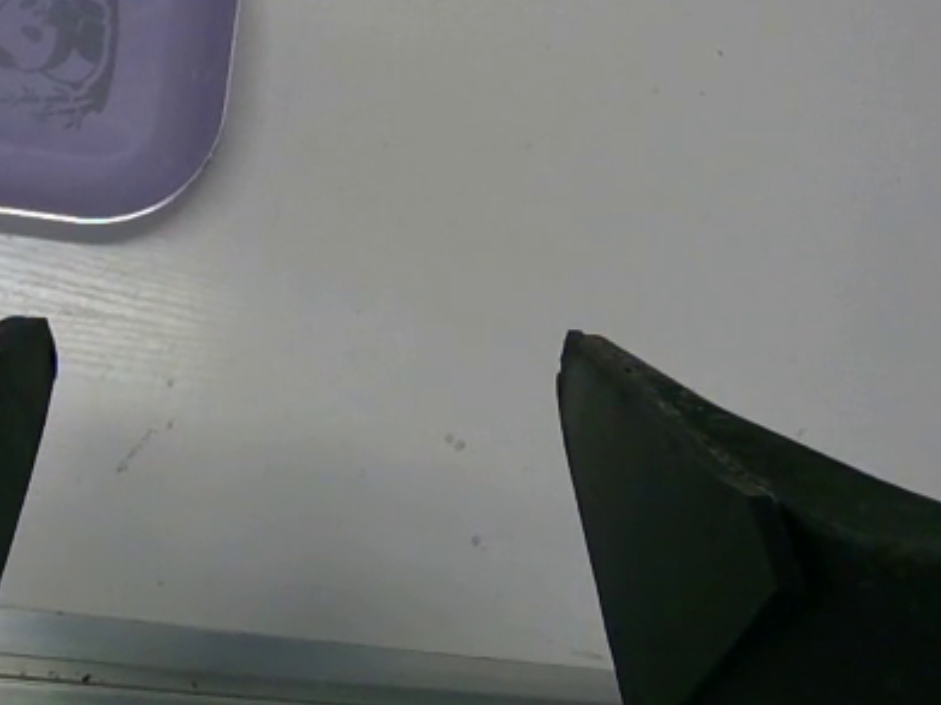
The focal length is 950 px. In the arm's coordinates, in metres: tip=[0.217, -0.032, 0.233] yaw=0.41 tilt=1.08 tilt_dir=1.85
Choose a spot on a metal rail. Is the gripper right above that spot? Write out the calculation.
Metal rail: pixel (292, 679)
Where the gripper would land: (191, 385)
Error right in the picture ≈ 0.043 m
Error up in the picture ≈ -0.111 m
Picture right, in the arm's axes = (cos(yaw), sin(yaw)) = (cos(0.41), sin(0.41)) = (0.917, 0.399)
Picture up, in the arm's axes = (-sin(yaw), cos(yaw)) = (-0.399, 0.917)
Move = error right · picture right + error up · picture up = 0.043 · (0.917, 0.399) + (-0.111) · (-0.399, 0.917) = (0.084, -0.085) m
Goal = tip + move = (0.217, -0.032) + (0.084, -0.085) = (0.301, -0.117) m
Distance to move = √(0.084² + (-0.085)²) = 0.120 m
Lined up (within 0.02 m)? 0.120 ≥ 0.02, so no
